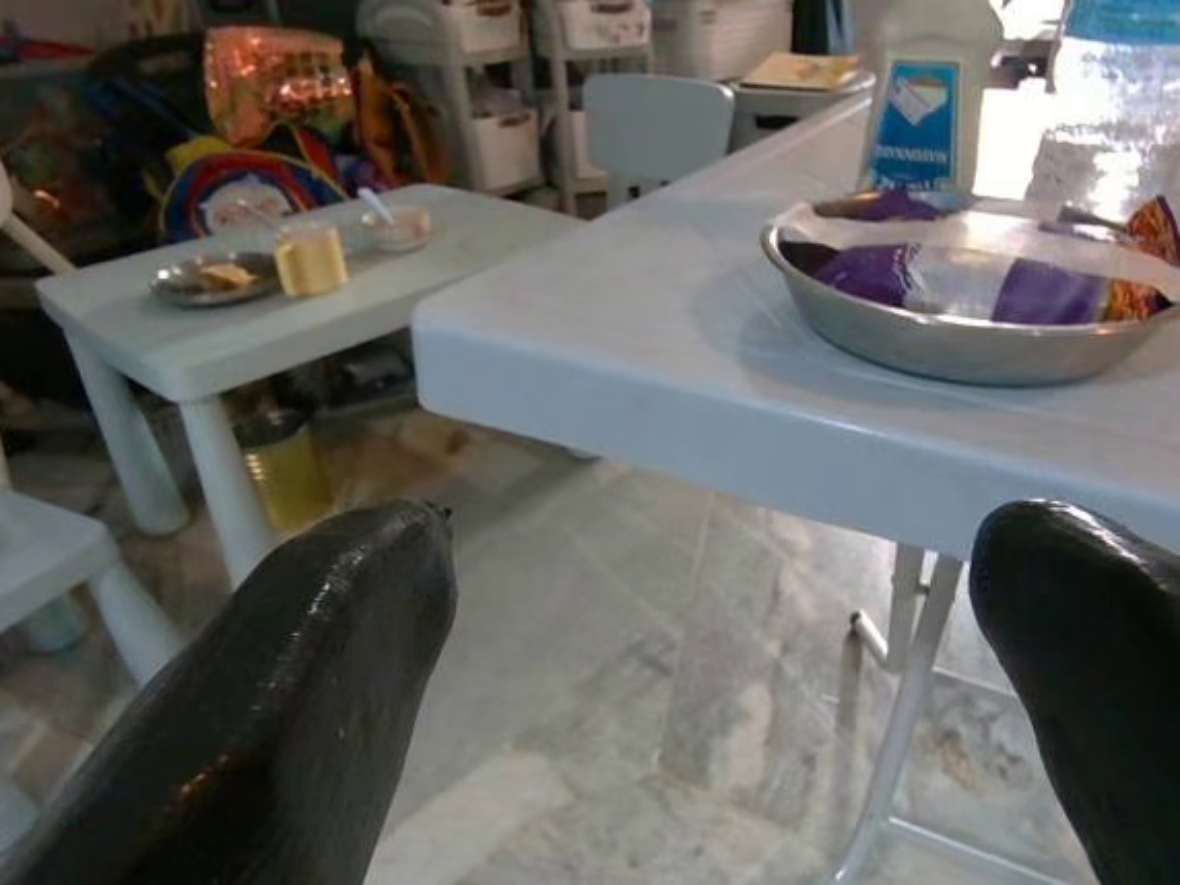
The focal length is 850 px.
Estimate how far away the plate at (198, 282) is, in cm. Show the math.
True span ≈ 16.6 cm
Endpoints: (151, 289), (275, 271)
Apparent span = √((275 - 151)² + (289 - 271)²) = 125 px
Distance = focal length × true span / apparent span = 850 × 16.6 / 125 = 112.9 cm
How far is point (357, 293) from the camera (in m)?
1.18
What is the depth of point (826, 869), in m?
0.94
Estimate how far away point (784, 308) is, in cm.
36.4
